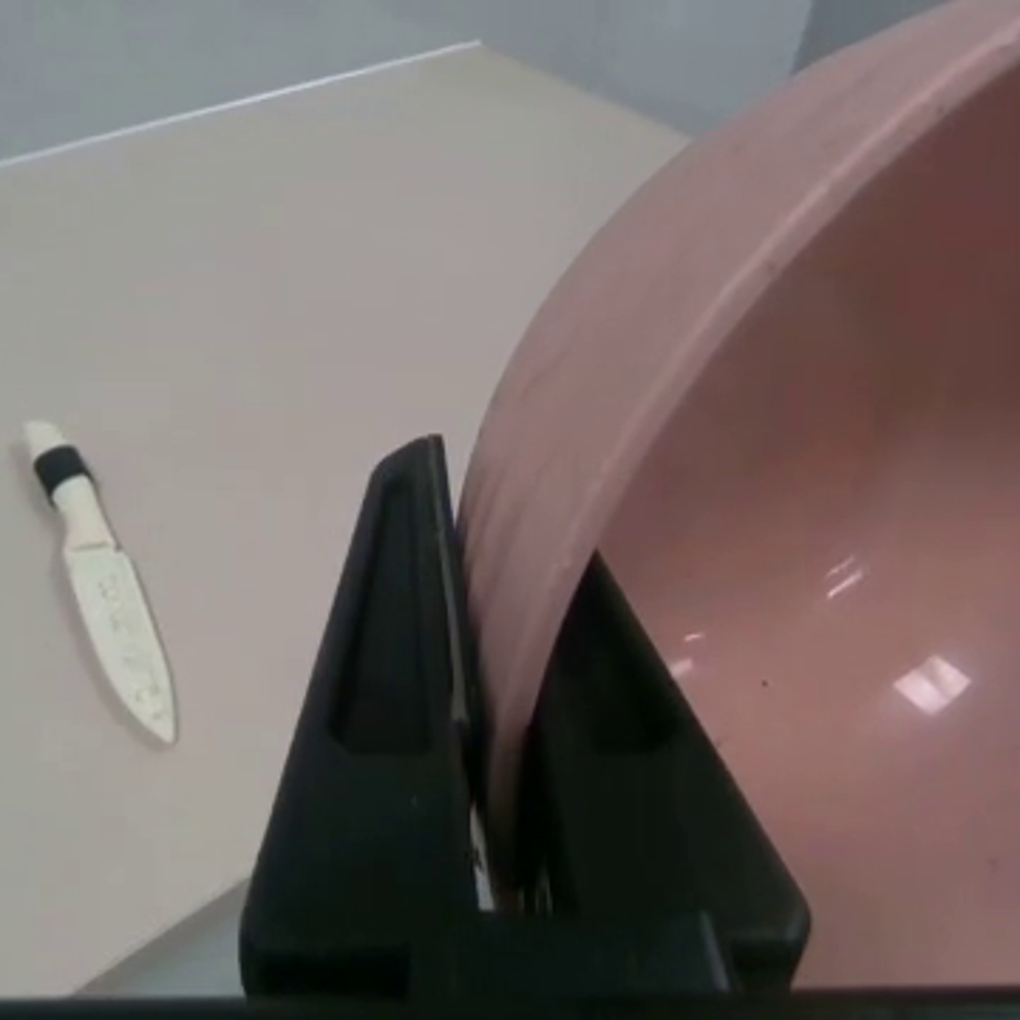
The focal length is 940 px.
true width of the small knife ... 2.8 cm
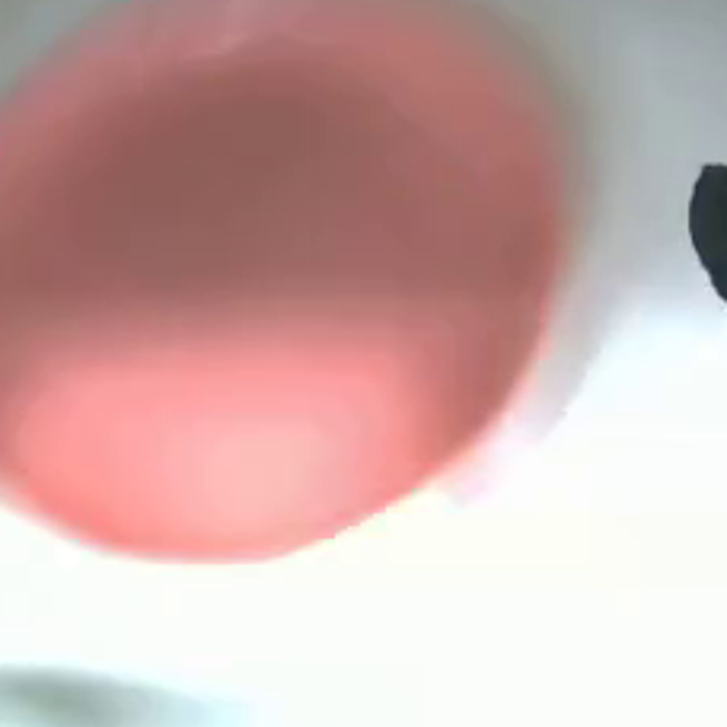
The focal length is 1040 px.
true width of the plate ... 19.3 cm
